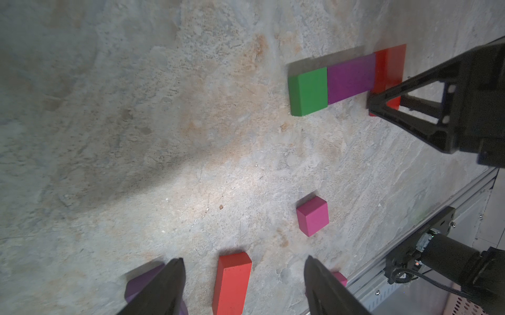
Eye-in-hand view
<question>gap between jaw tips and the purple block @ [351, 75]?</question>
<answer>Looks like 164 millimeters.</answer>
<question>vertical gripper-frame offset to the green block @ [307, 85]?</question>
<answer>Nudge it 78 millimeters up.</answer>
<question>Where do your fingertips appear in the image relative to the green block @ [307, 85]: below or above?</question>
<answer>In the image, the fingertips are below the green block @ [307, 85].</answer>
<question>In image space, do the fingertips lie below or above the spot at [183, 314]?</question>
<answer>The fingertips appear above the spot at [183, 314] in the photo.</answer>
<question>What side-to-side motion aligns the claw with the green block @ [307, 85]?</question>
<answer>Close to 49 millimeters to the right.</answer>
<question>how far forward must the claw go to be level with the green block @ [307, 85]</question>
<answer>87 millimeters in the pointing direction.</answer>
